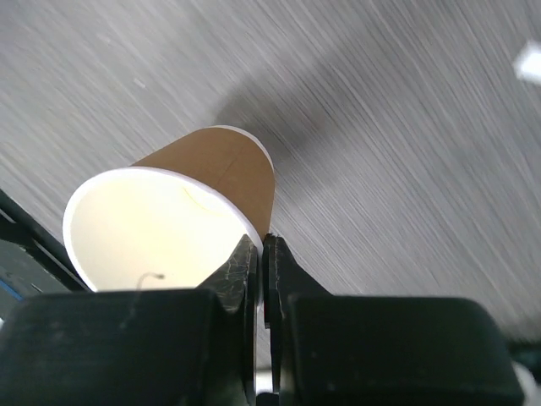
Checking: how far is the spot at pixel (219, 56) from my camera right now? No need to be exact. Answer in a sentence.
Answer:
The spot at pixel (219, 56) appears at a camera distance of 21 cm.
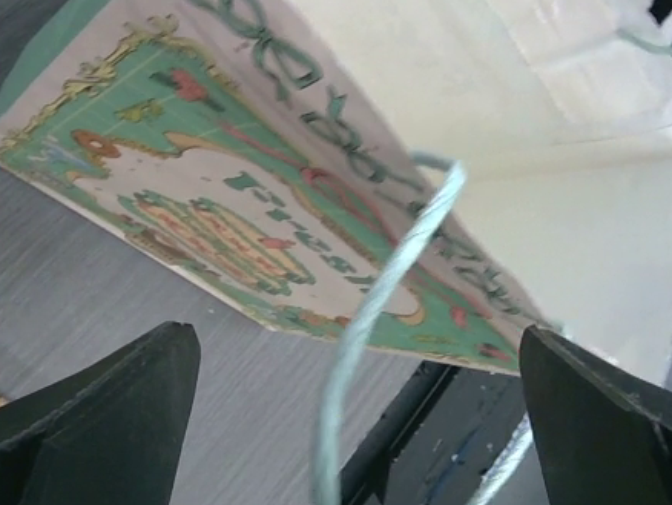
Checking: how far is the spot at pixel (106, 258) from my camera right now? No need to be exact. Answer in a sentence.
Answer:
The spot at pixel (106, 258) appears at a camera distance of 37 cm.
